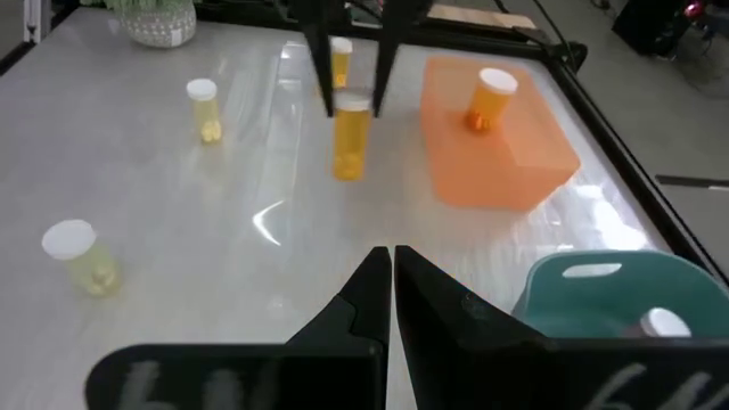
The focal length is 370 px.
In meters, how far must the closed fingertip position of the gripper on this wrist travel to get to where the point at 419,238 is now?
0.237

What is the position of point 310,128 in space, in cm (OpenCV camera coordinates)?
(-5.5, -8.3, 41.6)

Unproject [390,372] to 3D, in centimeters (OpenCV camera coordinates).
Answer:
(2.0, 11.4, 24.9)

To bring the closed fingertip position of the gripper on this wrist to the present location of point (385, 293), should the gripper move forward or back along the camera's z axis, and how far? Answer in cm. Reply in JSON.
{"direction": "back", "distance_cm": 3.3}

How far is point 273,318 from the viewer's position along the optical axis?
271 mm

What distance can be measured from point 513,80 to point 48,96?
19.73 inches

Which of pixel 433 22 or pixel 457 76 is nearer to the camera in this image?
pixel 457 76

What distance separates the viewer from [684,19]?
2466 mm

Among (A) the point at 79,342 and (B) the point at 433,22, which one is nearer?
(A) the point at 79,342

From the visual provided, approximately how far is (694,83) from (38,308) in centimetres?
337.1

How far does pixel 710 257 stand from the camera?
350 millimetres

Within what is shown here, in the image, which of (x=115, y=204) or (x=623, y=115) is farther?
(x=623, y=115)

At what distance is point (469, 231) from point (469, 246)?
0.018 meters

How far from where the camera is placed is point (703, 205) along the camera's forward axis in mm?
1676

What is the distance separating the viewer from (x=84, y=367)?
0.227 meters

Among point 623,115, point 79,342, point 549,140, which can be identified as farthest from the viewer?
point 623,115

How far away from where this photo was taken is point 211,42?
495 mm

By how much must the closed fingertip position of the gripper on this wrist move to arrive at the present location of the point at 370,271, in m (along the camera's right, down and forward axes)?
(-0.008, -0.002, -0.021)

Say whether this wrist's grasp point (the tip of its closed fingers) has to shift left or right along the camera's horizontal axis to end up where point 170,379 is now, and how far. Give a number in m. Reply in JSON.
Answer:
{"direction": "left", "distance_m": 0.029}

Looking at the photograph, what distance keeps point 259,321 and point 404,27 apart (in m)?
0.214

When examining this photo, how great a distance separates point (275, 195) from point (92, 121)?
0.207 metres

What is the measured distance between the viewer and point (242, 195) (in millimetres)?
343

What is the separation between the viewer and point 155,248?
29.4 cm

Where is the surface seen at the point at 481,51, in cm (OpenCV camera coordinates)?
(19.4, -24.1, 59.5)

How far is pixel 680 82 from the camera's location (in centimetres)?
242.2

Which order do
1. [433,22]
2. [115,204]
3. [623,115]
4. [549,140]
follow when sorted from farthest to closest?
[623,115]
[433,22]
[549,140]
[115,204]

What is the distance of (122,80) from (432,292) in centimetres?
47.4
